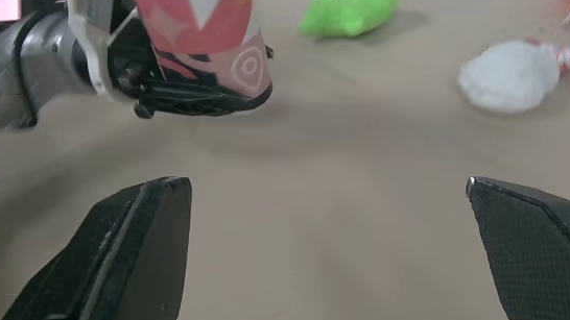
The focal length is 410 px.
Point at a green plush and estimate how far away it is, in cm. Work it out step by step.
Position in the image: (351, 7)
Opposite edges: (301, 17), (398, 2)
Span in pixels = sqrt((398 - 301)**2 + (17 - 2)**2) = 98 px
Actual span ~ 10.7 cm
Distance from the camera = focal length * actual span / span in pixels = 410 * 10.7 / 98 = 44.8 cm
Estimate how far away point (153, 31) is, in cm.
25.4
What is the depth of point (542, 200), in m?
0.08
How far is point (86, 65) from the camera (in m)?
0.29
